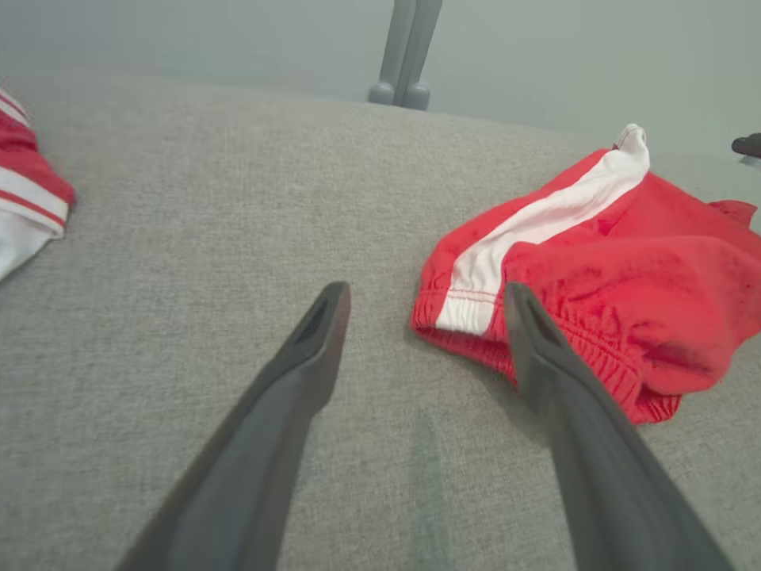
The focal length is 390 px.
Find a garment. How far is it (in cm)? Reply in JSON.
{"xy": [653, 274], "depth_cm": 17.1}
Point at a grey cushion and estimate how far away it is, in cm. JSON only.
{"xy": [258, 197], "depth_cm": 20.9}
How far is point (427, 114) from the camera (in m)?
0.336
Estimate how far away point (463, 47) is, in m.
0.608
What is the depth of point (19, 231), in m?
0.149
